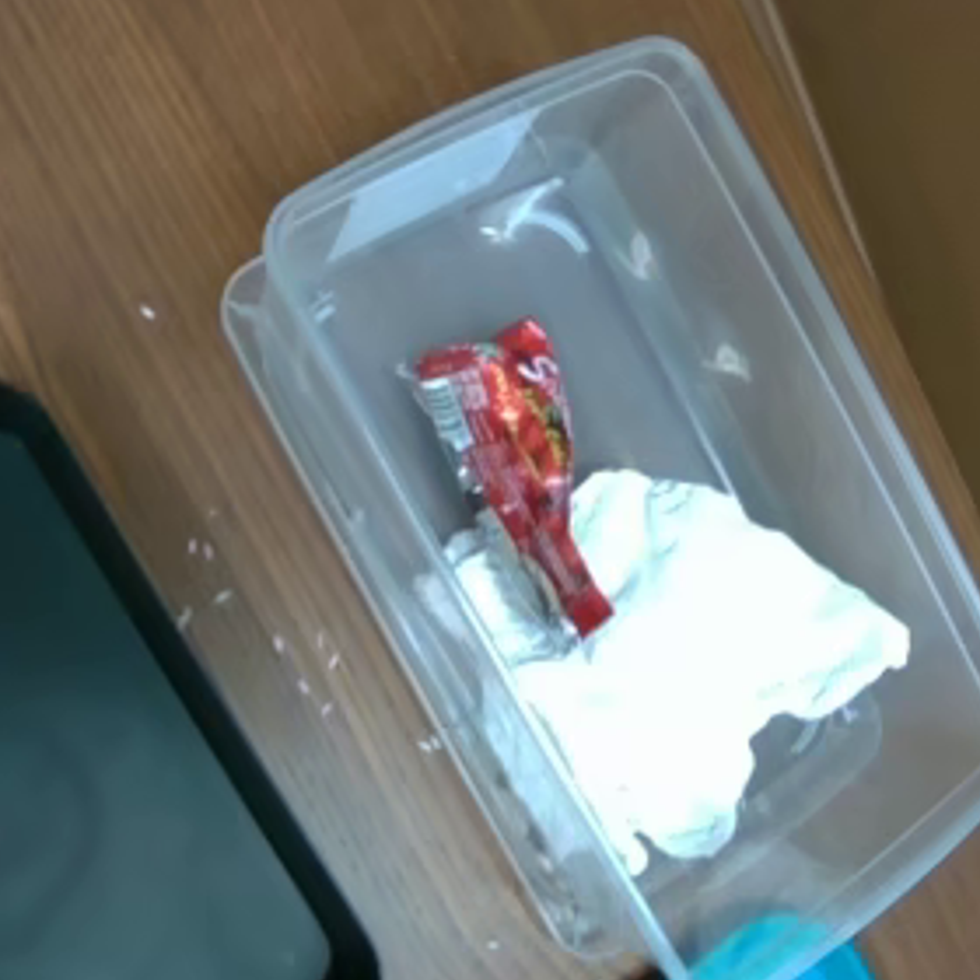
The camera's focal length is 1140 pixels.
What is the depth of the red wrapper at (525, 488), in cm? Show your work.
Real span ≈ 12.3 cm
Edge pixels: (477, 344), (571, 626)
Apparent span = √((571 - 477)² + (626 - 344)²) = 297 px
Distance from the camera = focal length · real span / apparent span = 1140 · 12.3 / 297 = 47.2 cm
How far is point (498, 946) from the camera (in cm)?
47.4
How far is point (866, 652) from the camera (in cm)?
47.5
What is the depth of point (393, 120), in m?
0.491
